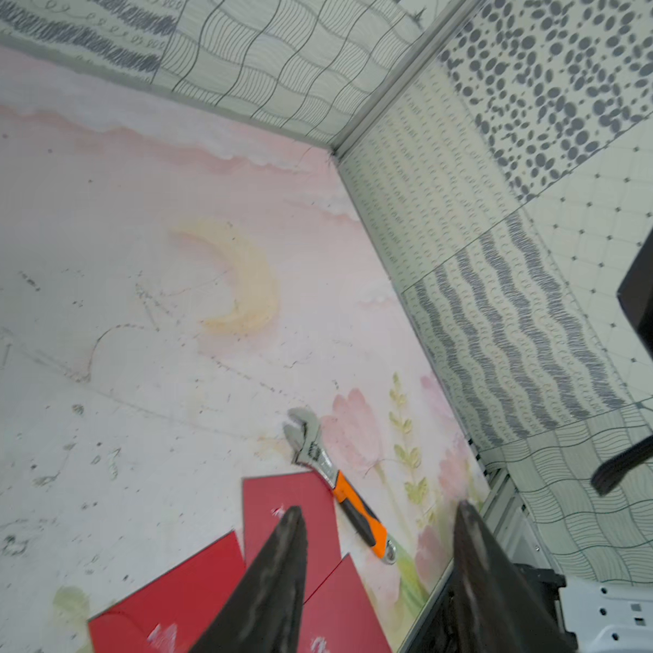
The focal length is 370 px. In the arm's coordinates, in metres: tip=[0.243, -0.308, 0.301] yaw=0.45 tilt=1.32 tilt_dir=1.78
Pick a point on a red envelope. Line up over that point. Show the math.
Red envelope: pixel (156, 622)
Going straight down, the gripper lands at: (88, 625)
Offset right in the picture ≈ 0.043 m
Offset up in the picture ≈ 0.005 m
Picture right, in the arm's axes = (cos(yaw), sin(yaw)) = (cos(0.45), sin(0.45)) = (0.900, 0.435)
Picture up, in the arm's axes = (-sin(yaw), cos(yaw)) = (-0.435, 0.900)
Move = offset right · picture right + offset up · picture up = 0.043 · (0.900, 0.435) + 0.005 · (-0.435, 0.900) = (0.037, 0.023) m
Goal = tip + move = (0.243, -0.308) + (0.037, 0.023) = (0.280, -0.285) m
Length of the move = √(0.037² + 0.023²) = 0.044 m
Lined up already (within 0.02 m)? 0.044 ≥ 0.02, so no
